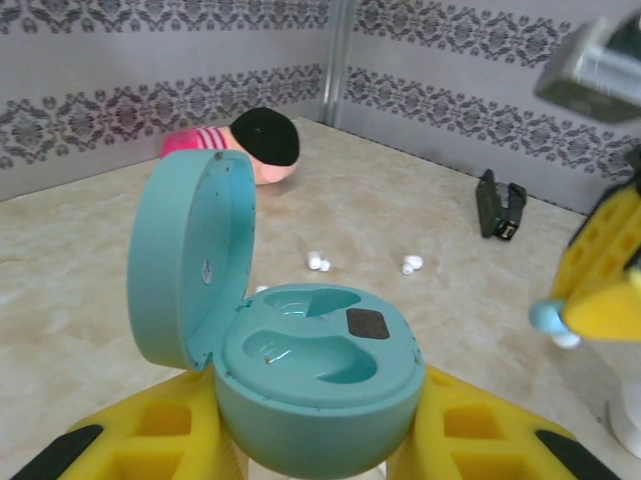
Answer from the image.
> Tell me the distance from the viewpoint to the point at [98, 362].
Depth: 11.1 inches.
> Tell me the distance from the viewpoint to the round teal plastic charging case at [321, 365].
Depth: 3.1 inches.
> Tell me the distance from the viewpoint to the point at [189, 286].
Depth: 2.9 inches.
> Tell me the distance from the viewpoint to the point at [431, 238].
Depth: 19.0 inches.
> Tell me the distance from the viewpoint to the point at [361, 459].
Depth: 2.5 inches.
